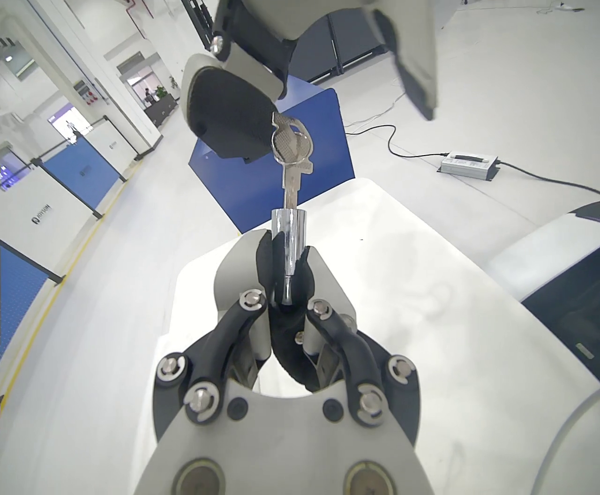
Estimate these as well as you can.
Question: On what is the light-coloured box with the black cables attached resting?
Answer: On the floor.

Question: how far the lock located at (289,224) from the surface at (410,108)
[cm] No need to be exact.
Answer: 254 cm.

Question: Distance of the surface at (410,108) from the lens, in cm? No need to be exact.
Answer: 199 cm.

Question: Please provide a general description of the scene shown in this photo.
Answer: A robotic gripper with dark linkages holds a shiny metal cylinder with a key-like piece extending from it, above a white surface. Part of another gripper-like device appears at the top of the view. The setting is a bright indoor space with a pale floor and blue and white partitions along the left side.

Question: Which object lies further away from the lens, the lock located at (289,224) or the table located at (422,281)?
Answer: The table.

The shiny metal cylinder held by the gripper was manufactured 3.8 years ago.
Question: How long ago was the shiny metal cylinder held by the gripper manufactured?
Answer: The shiny metal cylinder was manufactured 3.8 years ago.

